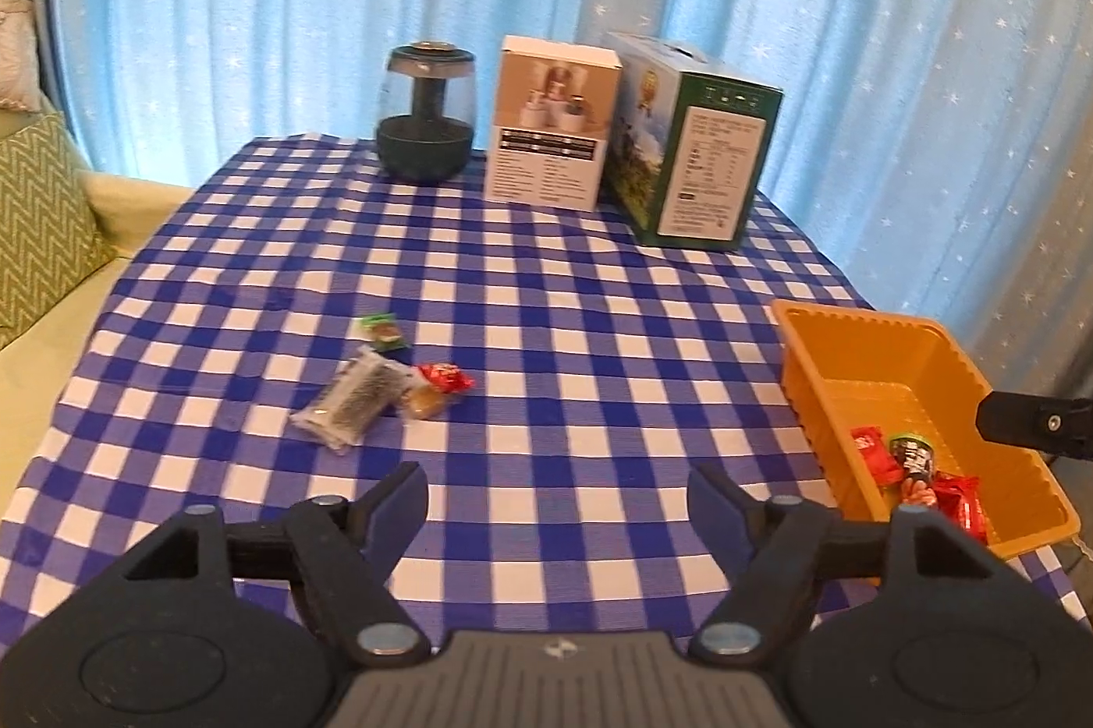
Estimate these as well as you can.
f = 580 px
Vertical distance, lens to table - 11.8 inches.
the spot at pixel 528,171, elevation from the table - 1.5 inches.
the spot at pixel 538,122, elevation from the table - 3.9 inches.
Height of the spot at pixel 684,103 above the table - 6.7 inches.
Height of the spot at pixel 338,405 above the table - 0.8 inches.
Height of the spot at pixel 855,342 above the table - 1.7 inches.
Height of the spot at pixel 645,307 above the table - 0.0 inches.
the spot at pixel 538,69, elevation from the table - 6.4 inches.
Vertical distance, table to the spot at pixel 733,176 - 3.9 inches.
